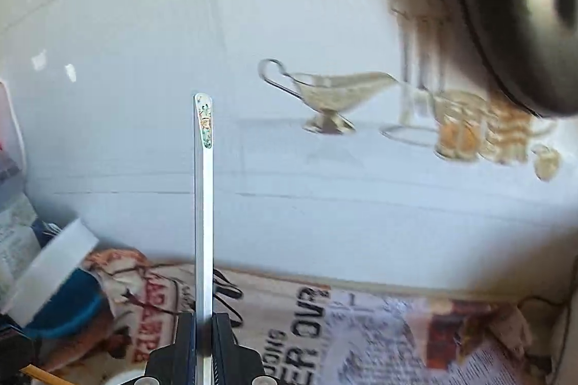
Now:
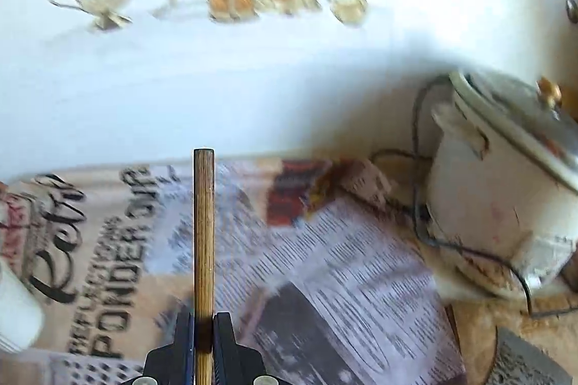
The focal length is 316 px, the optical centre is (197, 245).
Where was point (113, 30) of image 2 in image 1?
[331, 134]
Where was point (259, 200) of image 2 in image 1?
[420, 336]
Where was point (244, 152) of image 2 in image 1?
[417, 285]
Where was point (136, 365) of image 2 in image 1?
out of view
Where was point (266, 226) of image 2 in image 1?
[426, 368]
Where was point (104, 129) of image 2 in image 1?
[288, 236]
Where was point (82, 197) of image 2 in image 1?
[240, 296]
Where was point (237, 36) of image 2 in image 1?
[453, 176]
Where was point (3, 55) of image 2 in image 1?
[181, 121]
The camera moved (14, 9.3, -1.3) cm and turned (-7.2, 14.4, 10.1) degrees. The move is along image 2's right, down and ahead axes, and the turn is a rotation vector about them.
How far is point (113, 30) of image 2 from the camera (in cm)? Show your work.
Same point in image 1: (331, 134)
Lens distortion: too large to triangulate
Estimated depth ≈ 30.5 cm
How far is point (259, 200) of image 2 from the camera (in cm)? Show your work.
Same point in image 1: (420, 336)
Lens distortion: too large to triangulate
Estimated depth ≈ 43.6 cm
